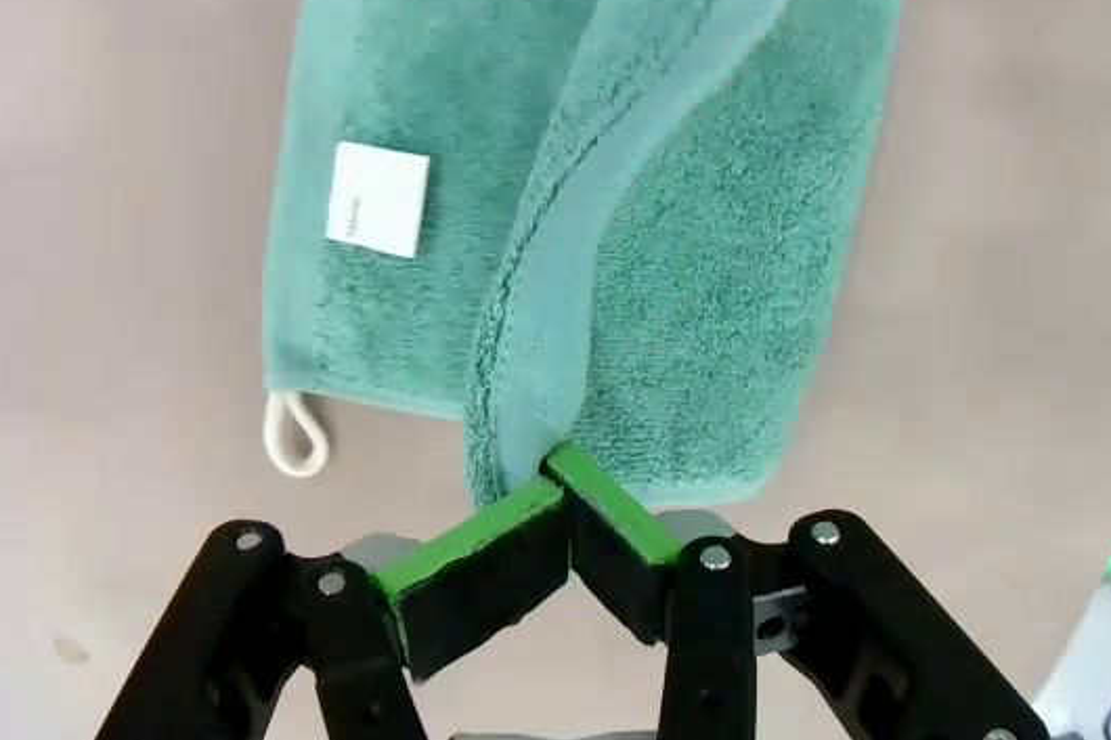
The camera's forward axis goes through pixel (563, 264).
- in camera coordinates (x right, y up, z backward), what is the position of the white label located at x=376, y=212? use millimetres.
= (-59, 18, -235)
